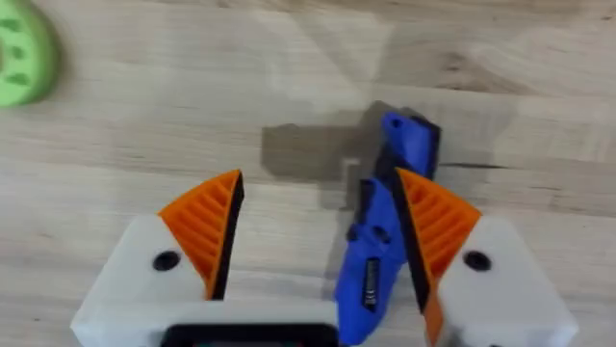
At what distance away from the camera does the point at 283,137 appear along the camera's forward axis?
11.39 inches

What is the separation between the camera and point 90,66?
0.284 metres

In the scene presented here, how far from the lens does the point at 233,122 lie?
289 millimetres

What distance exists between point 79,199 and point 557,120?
1.337ft

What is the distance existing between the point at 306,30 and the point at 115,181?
0.210m

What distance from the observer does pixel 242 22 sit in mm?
267

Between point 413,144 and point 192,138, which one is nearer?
point 413,144

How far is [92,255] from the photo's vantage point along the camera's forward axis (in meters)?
0.334

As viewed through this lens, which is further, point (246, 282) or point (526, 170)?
point (246, 282)

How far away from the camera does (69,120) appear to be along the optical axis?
0.298 m

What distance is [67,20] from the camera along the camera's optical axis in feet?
0.905

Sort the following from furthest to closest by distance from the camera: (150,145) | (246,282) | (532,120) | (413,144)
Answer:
(246,282) > (150,145) > (532,120) > (413,144)

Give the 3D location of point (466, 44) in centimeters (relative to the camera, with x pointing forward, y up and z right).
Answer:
(26.0, 9.2, 11.4)

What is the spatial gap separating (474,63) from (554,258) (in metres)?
0.185

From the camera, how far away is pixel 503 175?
286mm

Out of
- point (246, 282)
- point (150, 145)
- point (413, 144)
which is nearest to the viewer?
point (413, 144)

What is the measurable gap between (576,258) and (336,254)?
0.675ft

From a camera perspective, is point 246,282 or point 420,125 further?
point 246,282

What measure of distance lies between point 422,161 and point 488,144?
69mm

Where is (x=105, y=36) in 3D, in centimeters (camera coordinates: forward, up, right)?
(27.7, 10.4, -16.3)

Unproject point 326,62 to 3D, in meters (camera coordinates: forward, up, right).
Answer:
(0.271, 0.082, 0.011)

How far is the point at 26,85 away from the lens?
27.0 cm

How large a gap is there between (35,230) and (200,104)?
0.682 feet
